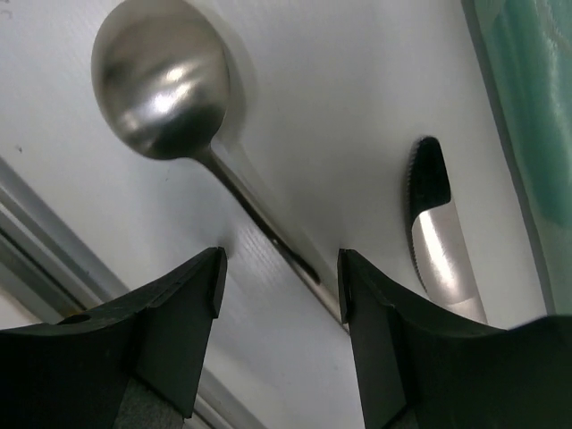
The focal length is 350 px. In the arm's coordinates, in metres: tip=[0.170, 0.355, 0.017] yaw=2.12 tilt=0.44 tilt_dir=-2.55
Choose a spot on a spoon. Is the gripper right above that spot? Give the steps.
Spoon: pixel (160, 84)
Spot straight below the gripper: (280, 255)
Offset right in the image ≈ -0.037 m
Offset up in the image ≈ 0.070 m
Image right, in the arm's axes = (cos(yaw), sin(yaw)) = (cos(2.12), sin(2.12)) = (-0.522, 0.853)
Image up, in the arm's axes = (-sin(yaw), cos(yaw)) = (-0.853, -0.522)
Move = offset right × image right + offset up × image up = -0.037 × (-0.522, 0.853) + 0.070 × (-0.853, -0.522) = (-0.040, -0.068) m
Goal = tip + move = (0.170, 0.355) + (-0.040, -0.068) = (0.130, 0.287) m
Length of the move = √((-0.040)² + (-0.068)²) = 0.079 m
Lined up (within 0.02 m)? 0.079 ≥ 0.02, so no
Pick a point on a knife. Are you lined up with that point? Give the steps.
Knife: pixel (434, 214)
Spot straight below the gripper: (280, 255)
Offset right in the image ≈ 0.062 m
Offset up in the image ≈ 0.019 m
Image right, in the arm's axes = (cos(yaw), sin(yaw)) = (cos(2.12), sin(2.12)) = (-0.522, 0.853)
Image up, in the arm's axes = (-sin(yaw), cos(yaw)) = (-0.853, -0.522)
Move = offset right × image right + offset up × image up = 0.062 × (-0.522, 0.853) + 0.019 × (-0.853, -0.522) = (-0.049, 0.043) m
Goal = tip + move = (0.170, 0.355) + (-0.049, 0.043) = (0.121, 0.398) m
Length of the move = √((-0.049)² + 0.043²) = 0.065 m
Lined up (within 0.02 m)? 0.065 ≥ 0.02, so no
